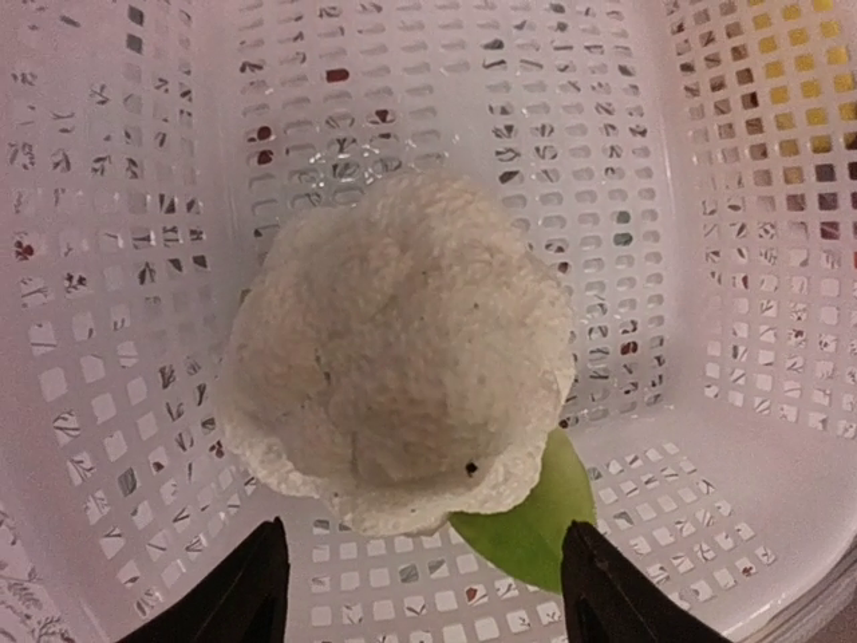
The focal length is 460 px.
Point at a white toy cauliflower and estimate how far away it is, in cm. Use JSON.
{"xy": [397, 375], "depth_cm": 10.2}
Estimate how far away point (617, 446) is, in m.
0.194
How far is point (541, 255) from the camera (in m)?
0.181
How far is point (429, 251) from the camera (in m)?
0.107
